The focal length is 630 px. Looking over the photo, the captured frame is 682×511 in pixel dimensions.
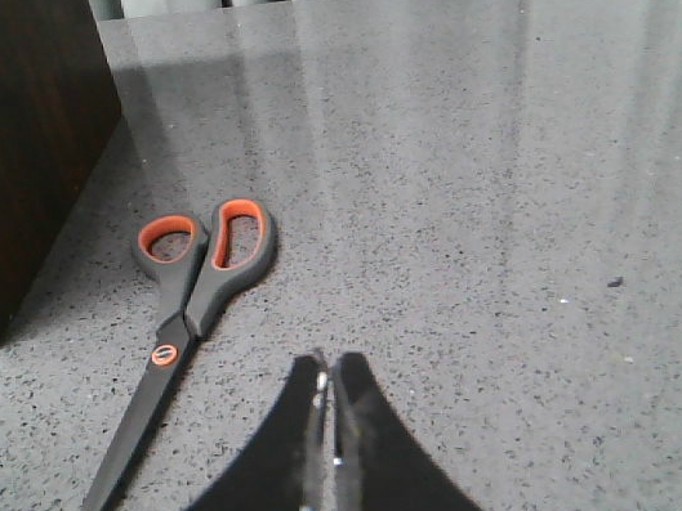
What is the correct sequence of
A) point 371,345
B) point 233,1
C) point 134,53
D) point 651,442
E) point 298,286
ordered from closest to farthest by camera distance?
point 651,442 < point 371,345 < point 298,286 < point 134,53 < point 233,1

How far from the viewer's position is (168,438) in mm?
252

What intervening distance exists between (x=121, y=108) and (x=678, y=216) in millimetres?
397

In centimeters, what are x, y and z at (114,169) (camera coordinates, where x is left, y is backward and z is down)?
(15.5, -42.8, -5.9)

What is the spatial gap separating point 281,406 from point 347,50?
0.516 m

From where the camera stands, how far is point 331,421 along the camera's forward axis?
91 mm

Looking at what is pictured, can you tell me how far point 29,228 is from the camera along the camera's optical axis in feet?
1.093

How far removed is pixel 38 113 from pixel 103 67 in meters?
0.127

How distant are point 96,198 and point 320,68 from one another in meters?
0.232

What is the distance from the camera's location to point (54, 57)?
14.85 inches

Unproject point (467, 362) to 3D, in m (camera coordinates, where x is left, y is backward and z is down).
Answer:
(-0.053, -0.268, 0.045)

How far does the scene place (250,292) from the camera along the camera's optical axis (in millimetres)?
316

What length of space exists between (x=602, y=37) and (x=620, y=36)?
14 mm

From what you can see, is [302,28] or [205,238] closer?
[205,238]

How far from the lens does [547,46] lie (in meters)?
0.524

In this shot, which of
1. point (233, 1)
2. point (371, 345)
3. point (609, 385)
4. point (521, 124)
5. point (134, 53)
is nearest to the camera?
point (609, 385)

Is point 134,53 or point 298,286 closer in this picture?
point 298,286

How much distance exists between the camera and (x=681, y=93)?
43.7 centimetres

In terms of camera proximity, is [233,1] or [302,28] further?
[233,1]

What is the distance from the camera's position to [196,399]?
266 millimetres

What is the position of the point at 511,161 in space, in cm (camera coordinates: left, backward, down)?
(-10.5, -38.9, -5.8)

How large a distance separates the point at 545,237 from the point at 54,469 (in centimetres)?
24.8

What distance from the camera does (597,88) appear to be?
0.455m
